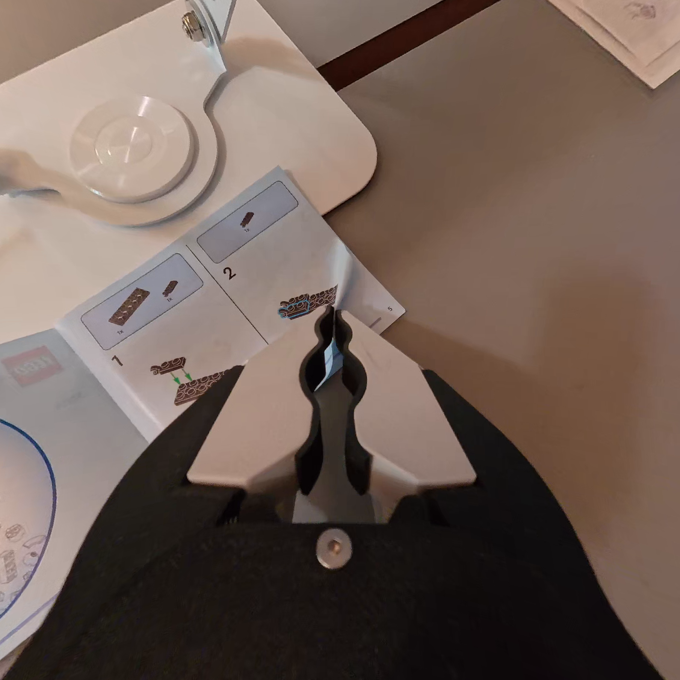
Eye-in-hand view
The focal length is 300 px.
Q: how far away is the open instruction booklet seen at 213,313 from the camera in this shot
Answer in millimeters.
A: 151 millimeters or so.
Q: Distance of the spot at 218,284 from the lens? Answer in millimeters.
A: Roughly 154 millimeters.
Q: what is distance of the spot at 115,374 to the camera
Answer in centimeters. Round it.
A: Estimated at 14 centimeters.
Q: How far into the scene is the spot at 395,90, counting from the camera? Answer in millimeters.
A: Estimated at 184 millimeters.
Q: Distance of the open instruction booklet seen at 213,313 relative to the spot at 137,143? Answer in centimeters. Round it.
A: Looks like 10 centimeters.
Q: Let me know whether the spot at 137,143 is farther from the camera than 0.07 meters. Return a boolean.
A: true
